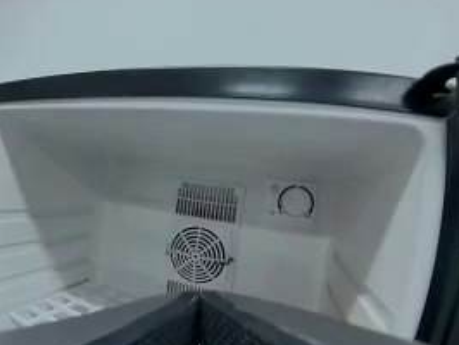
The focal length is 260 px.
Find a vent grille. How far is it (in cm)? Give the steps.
Pixel: (197, 200)
Edges: (176, 198), (238, 205)
Span in pixels = √((238 - 176)² + (205 - 198)²) = 62 px
Physical span ≈ 9.1 cm
Depth = focal length × physical span / span in pixels = 260 × 9.1 / 62 = 38.2 cm
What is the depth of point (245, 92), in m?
0.148
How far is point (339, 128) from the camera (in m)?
0.144
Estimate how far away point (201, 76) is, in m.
0.157
